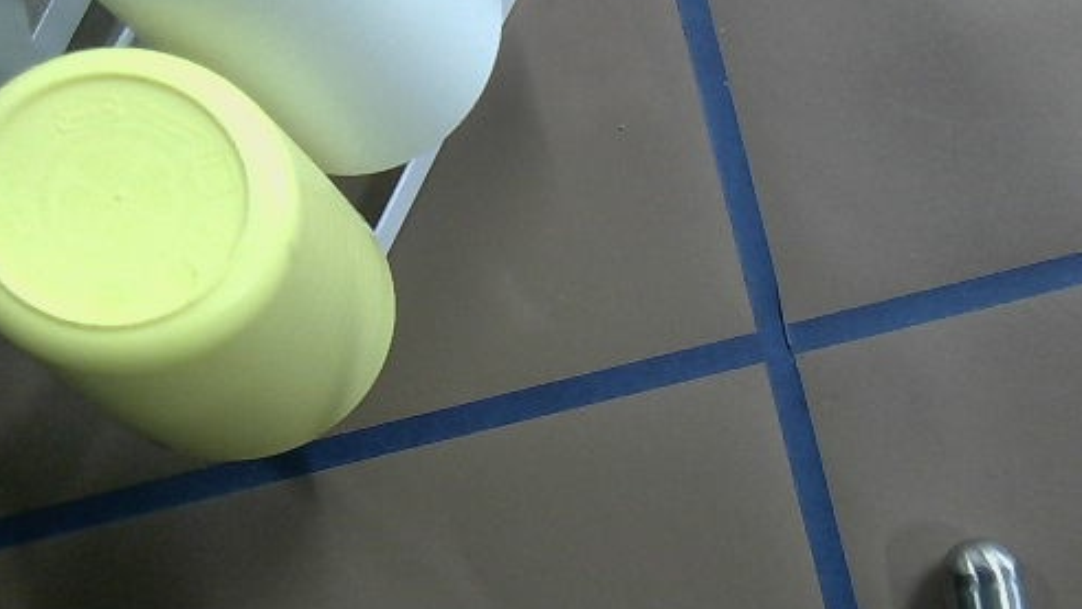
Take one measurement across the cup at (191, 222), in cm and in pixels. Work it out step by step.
Physical size: about 5.7 cm
Endpoints: (76, 385), (268, 116)
Size in pixels = sqrt((268 - 76)^2 + (385 - 116)^2) = 330 px
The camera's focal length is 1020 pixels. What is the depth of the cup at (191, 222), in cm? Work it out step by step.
Depth = focal length * physical size / size in pixels = 1020 * 5.7 / 330 = 17.6 cm
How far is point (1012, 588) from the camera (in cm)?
30.2
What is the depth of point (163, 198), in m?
0.171
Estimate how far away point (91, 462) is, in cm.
32.9
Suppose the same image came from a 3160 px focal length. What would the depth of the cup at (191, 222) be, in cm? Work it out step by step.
Depth = focal length * physical size / size in pixels = 3160 * 5.7 / 330 = 54.6 cm
